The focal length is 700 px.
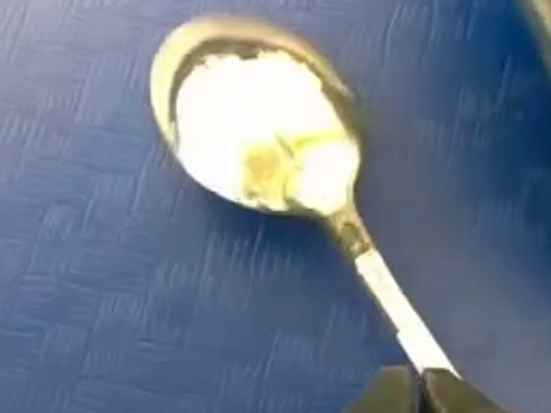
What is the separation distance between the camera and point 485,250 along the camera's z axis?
0.474 ft

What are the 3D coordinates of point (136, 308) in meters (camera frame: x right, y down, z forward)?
(-0.028, 0.021, 0.146)

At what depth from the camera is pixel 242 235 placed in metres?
0.148

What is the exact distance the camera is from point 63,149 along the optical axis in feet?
0.504

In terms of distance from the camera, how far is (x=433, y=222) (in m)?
0.145

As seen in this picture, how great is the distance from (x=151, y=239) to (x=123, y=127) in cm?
2.5

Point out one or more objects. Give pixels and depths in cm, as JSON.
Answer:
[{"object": "spoon", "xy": [283, 162], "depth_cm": 13.4}]

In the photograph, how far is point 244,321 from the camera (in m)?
0.144

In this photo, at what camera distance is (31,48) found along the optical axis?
161 millimetres

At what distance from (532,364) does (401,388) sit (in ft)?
0.185

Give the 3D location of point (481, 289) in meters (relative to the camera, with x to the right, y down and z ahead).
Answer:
(0.043, 0.017, 0.142)

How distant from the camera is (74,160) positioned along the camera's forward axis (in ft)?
0.502

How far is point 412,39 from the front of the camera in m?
0.159

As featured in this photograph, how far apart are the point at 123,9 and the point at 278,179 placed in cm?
5.9

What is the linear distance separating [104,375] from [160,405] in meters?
0.013
